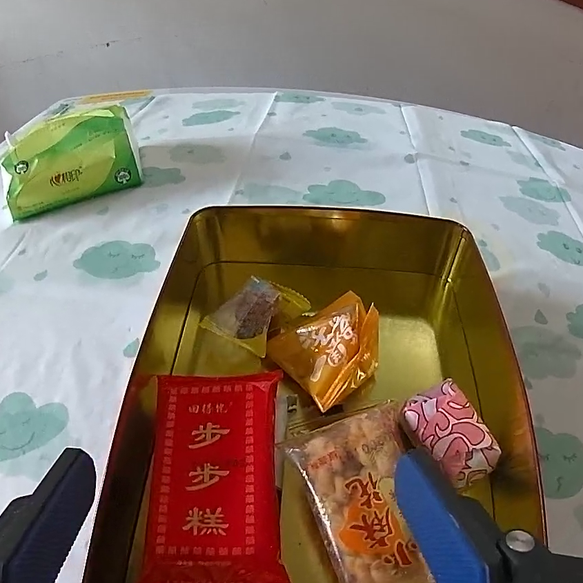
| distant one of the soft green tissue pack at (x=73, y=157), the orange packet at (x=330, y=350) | the soft green tissue pack |
